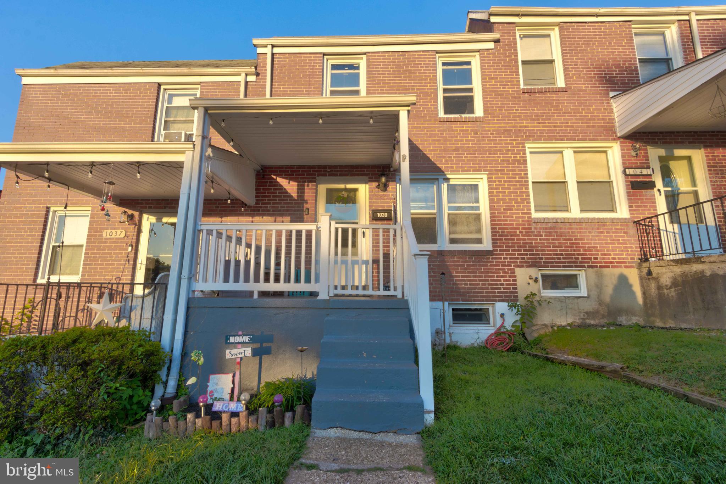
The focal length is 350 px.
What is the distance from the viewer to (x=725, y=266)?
183 inches

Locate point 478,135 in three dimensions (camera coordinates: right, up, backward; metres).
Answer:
(2.21, 2.02, -6.61)

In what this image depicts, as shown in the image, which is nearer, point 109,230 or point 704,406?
point 704,406

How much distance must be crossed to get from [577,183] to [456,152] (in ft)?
7.73

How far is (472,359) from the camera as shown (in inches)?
194

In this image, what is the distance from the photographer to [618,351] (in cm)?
424

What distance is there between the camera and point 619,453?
2.14 meters

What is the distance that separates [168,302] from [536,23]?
8304 mm

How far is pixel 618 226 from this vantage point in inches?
246

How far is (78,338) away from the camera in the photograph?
127 inches

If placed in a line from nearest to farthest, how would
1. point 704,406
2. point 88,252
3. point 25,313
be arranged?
point 704,406
point 25,313
point 88,252

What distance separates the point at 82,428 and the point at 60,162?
370cm

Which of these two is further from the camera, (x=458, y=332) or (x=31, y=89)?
(x=31, y=89)

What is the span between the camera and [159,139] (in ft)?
23.1

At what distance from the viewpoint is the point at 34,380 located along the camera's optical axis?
3.04 m

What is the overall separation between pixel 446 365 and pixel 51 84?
933 cm

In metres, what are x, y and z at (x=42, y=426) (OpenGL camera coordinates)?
(-2.74, -1.58, -2.96)

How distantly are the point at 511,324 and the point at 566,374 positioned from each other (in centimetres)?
203

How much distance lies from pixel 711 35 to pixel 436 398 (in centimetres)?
895

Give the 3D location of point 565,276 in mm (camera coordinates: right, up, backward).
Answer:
(3638, -618, -6223)

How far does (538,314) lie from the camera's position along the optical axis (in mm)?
5984

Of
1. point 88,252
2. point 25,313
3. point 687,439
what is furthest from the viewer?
point 88,252

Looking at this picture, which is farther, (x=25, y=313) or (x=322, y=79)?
(x=322, y=79)
